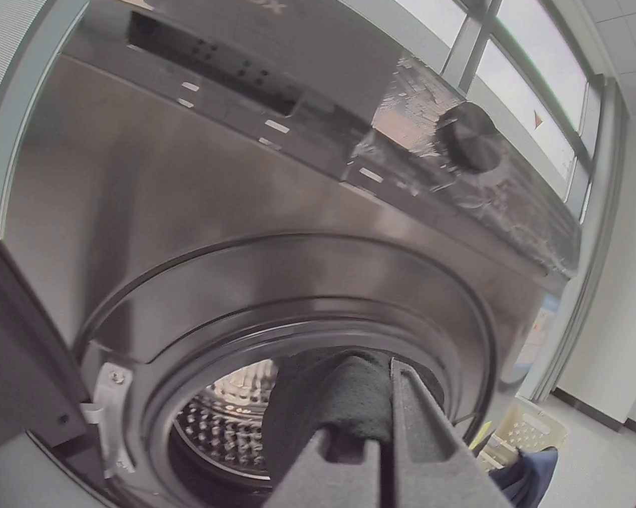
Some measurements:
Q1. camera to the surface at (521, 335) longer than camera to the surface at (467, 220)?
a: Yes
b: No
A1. a

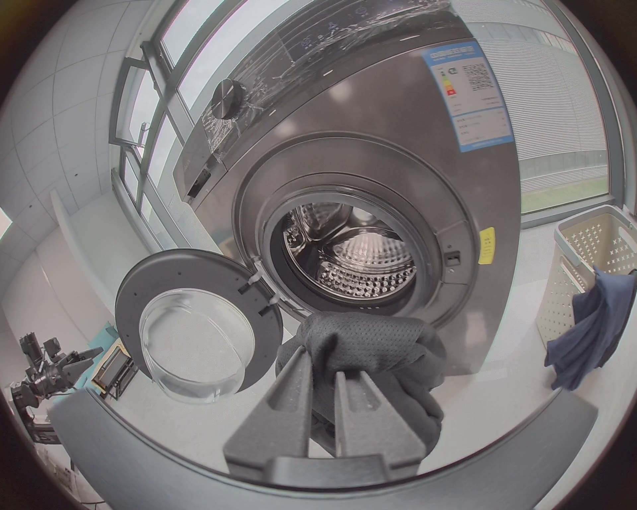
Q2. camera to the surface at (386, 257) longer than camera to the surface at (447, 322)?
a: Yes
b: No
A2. a

